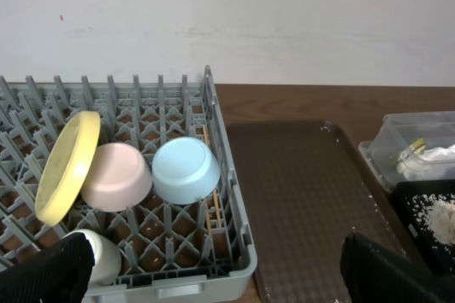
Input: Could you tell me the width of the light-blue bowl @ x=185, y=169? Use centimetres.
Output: Around 10.9 cm across.
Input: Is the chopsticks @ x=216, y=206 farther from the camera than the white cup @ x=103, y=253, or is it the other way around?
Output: The chopsticks is the farther one.
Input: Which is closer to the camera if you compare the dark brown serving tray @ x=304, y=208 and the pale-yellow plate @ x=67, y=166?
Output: The pale-yellow plate sits closer.
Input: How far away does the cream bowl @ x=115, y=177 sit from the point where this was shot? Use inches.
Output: The depth is 16.7 in.
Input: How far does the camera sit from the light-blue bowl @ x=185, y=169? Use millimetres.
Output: 436 mm or so.
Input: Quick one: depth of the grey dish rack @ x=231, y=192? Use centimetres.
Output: The depth is 44.6 cm.
